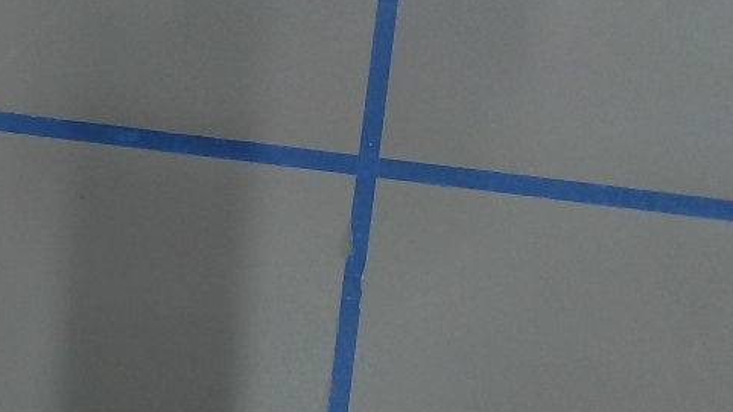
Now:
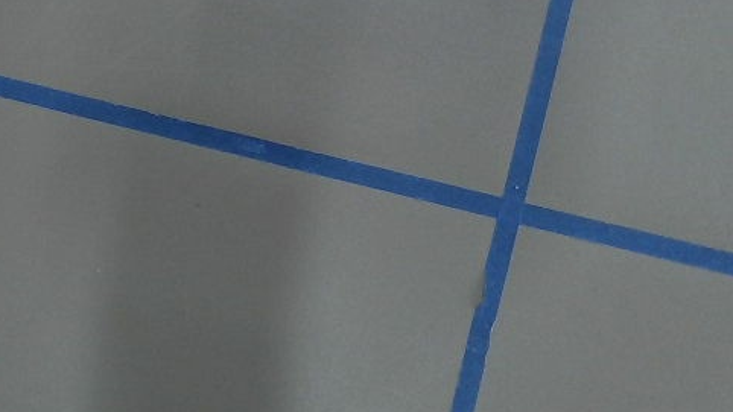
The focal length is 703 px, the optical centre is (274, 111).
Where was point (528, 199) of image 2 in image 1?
[382, 154]
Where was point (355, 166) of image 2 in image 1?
[222, 142]
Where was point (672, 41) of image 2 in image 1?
out of view
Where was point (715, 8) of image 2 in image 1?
out of view
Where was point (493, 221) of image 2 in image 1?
[353, 177]
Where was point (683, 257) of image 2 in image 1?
[527, 190]
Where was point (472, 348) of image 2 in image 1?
[347, 297]
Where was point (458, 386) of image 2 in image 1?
[338, 333]
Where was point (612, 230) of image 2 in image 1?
[460, 173]
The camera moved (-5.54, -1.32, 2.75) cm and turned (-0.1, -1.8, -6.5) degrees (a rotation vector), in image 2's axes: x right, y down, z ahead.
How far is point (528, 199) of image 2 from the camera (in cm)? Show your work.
In image 1: (382, 154)
Lens distortion: small
Without the rotation = (382, 154) rotated by (0.1, 1.8, 6.5) degrees = (399, 166)
Disparity in x = 399 - 528 = -129 px
Pixels from centre = 399 - 274 = 125 px
Depth = (focal length * move right - pixels from centre * move ahead) / disparity = (703 * (-5.54) - 125 * 2.75) / (-129) = (-3894.62 - 343.75) / (-129) = -4238.37 / (-129) = 32.9 cm
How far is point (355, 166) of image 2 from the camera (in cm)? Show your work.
In image 1: (222, 142)
Lens distortion: small
Without the rotation = (222, 142) rotated by (0.1, 1.8, 6.5) degrees = (241, 136)
Disparity in x = 241 - 355 = -114 px
Pixels from centre = 241 - 274 = -33 px
Depth = (focal length * move right - pixels from centre * move ahead) / disparity = (703 * (-5.54) - (-33) * 2.75) / (-114) = (-3894.62 - (-90.75)) / (-114) = -3803.87 / (-114) = 33.4 cm
